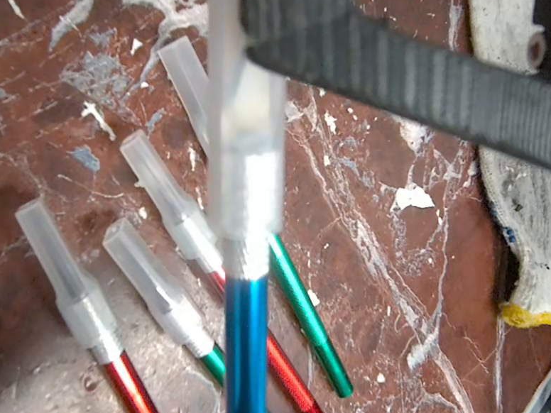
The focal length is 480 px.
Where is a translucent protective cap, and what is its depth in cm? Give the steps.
Location: (170, 304)
Opposite edges: (111, 225), (205, 354)
Span in pixels = √((205 − 111)² + (354 − 225)²) = 160 px
Physical span ≈ 4.9 cm
Distance = focal length × physical span ÷ span in pixels = 480 × 4.9 ÷ 160 = 14.7 cm
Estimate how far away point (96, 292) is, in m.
0.133
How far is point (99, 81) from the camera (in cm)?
14.4
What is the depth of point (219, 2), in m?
0.066
